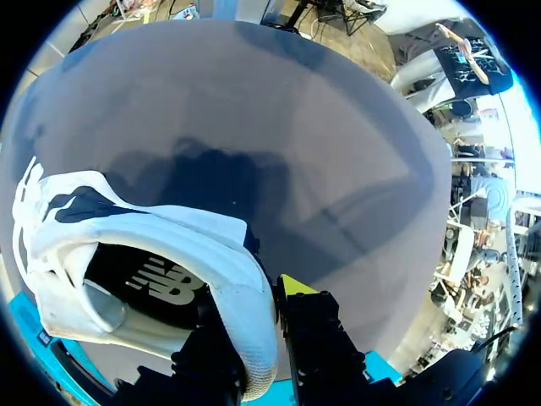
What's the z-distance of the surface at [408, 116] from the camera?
The camera is 26.0 centimeters from the surface at [408, 116].

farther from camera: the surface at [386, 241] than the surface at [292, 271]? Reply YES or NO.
YES

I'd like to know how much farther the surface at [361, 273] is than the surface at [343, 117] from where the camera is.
3.6 centimeters farther.

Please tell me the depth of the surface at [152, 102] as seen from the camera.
It's 15.1 centimeters away.

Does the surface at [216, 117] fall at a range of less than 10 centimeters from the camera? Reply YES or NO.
NO

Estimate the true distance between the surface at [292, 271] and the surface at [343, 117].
It's about 22.3 centimeters.

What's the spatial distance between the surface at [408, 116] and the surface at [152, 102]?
About 45.9 centimeters.

